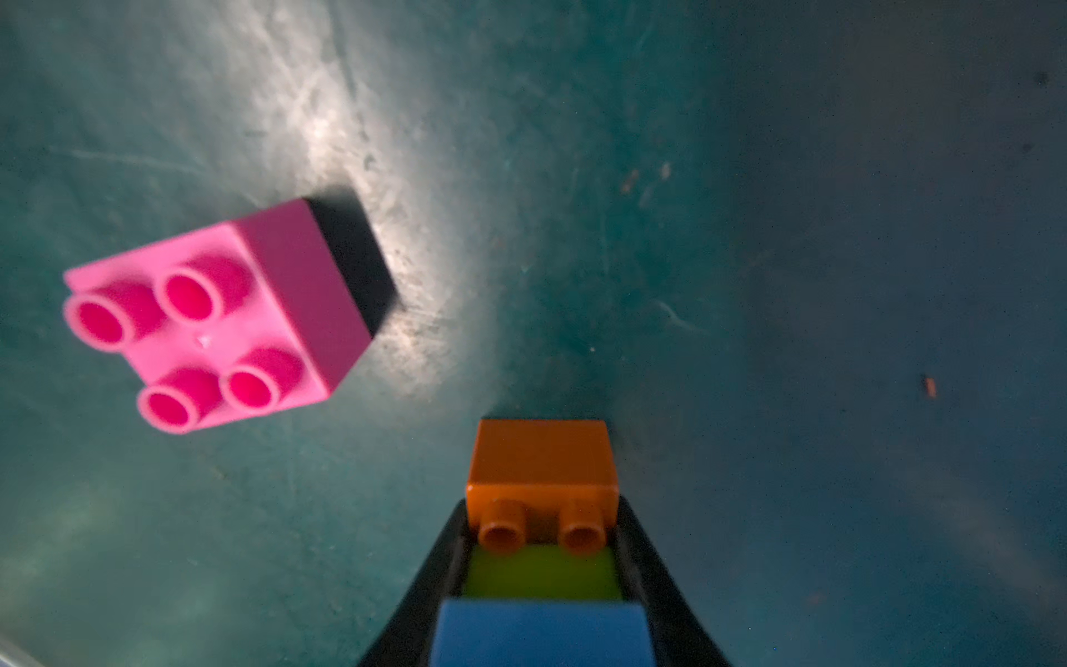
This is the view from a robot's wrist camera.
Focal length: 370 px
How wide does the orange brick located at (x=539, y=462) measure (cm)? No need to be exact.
3 centimeters
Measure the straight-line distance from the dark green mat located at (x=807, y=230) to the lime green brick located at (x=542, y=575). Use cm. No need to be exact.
8 centimeters
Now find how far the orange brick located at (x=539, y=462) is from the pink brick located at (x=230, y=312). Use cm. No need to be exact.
6 centimeters
